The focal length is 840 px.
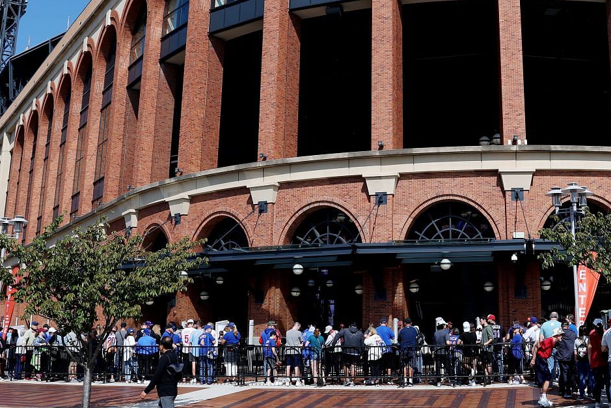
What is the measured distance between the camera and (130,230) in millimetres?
34006

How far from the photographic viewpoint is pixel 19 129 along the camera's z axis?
6212cm

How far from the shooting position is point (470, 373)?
72.1 feet

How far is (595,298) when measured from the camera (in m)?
27.6

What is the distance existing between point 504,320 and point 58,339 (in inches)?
575

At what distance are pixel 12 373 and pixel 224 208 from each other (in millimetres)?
8447

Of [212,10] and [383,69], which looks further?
[212,10]

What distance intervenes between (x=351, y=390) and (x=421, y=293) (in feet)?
25.3

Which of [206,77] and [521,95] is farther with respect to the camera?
[206,77]

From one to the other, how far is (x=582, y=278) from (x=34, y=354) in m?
20.0

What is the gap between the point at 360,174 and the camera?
1054 inches

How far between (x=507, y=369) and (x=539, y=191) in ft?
20.4

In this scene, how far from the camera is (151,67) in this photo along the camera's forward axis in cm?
3576

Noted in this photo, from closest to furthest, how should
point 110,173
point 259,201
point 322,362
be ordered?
point 322,362, point 259,201, point 110,173

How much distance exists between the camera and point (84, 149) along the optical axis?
45.0m

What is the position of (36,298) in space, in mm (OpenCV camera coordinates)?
(-5132, 1778, 17506)

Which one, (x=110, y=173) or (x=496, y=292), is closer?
(x=496, y=292)

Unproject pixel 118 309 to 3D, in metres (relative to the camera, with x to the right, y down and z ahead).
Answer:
(-3.57, 1.99, 17.32)

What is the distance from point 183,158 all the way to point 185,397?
1292cm

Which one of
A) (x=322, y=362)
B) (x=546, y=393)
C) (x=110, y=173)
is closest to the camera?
(x=546, y=393)

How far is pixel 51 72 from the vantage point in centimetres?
5377

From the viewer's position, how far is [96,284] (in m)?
17.2

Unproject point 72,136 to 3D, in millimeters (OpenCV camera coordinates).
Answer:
(-12217, -3678, 46830)
